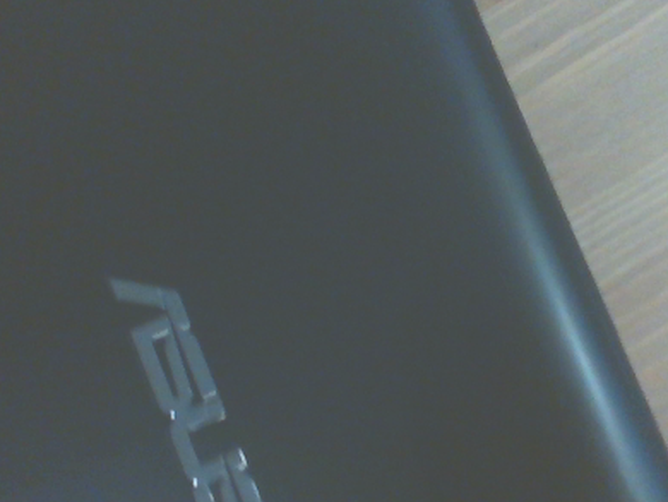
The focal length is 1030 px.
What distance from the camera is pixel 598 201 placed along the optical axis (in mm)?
222

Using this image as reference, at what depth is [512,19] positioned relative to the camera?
22.7 centimetres

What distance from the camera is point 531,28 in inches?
8.94

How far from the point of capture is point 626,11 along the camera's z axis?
0.228 m

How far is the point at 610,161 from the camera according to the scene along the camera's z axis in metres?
0.223

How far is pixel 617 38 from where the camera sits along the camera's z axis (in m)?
0.227

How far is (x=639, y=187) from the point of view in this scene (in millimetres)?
223

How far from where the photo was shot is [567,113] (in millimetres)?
225
